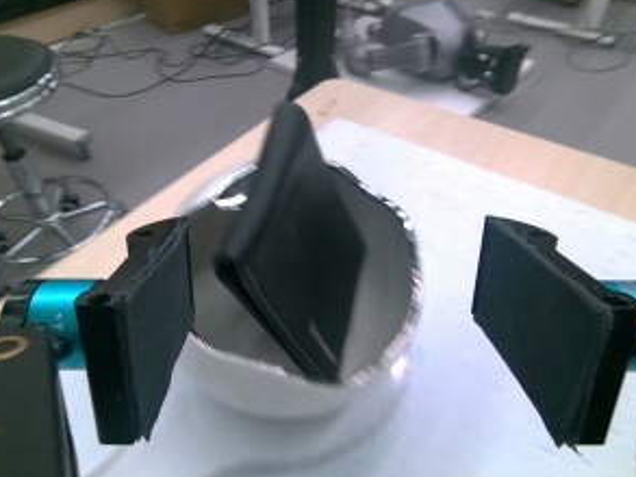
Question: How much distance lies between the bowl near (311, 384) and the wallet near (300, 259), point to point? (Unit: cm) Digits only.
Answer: 5.6

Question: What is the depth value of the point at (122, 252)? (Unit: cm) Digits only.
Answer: 37.2

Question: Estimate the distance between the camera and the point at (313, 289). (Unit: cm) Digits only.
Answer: 22.6

